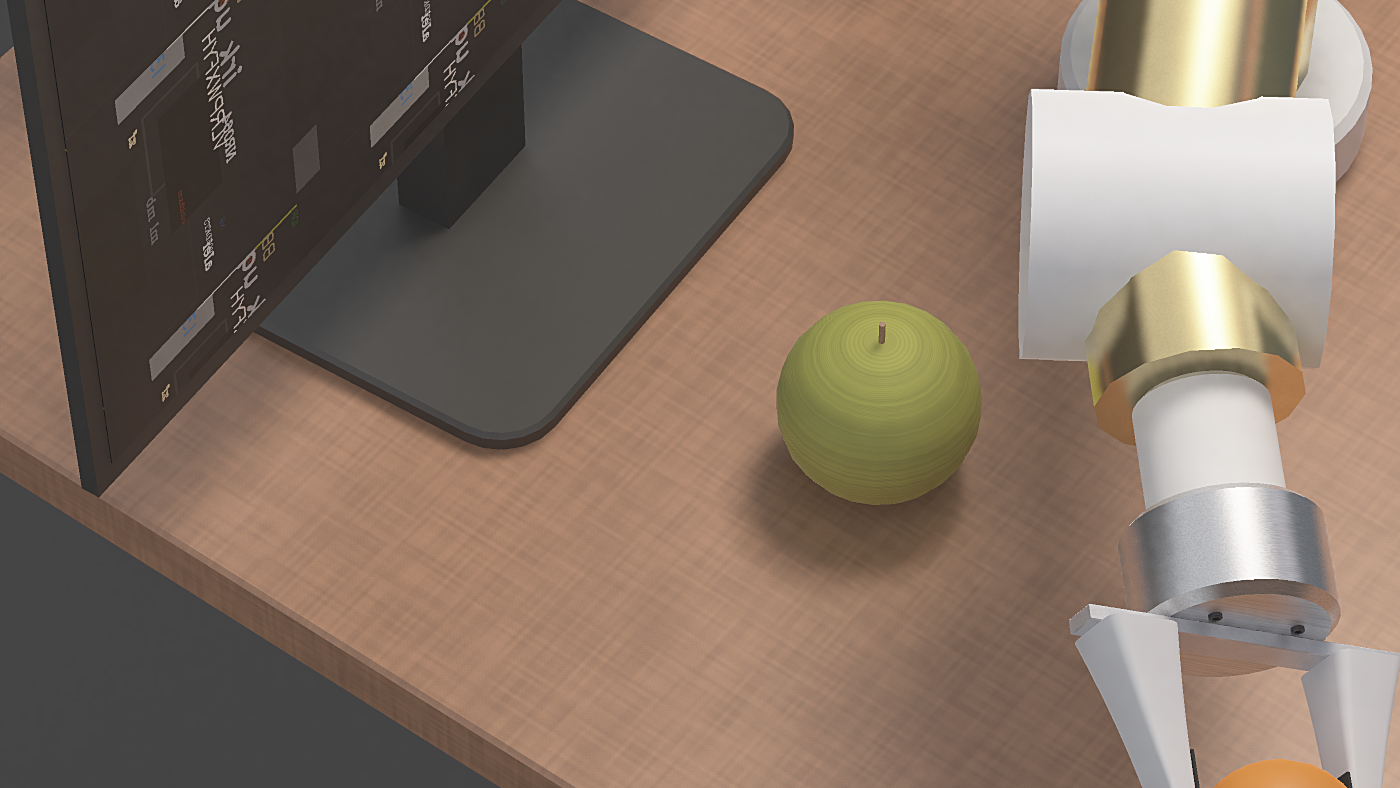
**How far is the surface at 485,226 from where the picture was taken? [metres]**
2.0 metres

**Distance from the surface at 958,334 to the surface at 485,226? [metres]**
0.2 metres

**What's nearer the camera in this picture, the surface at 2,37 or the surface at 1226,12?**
The surface at 1226,12

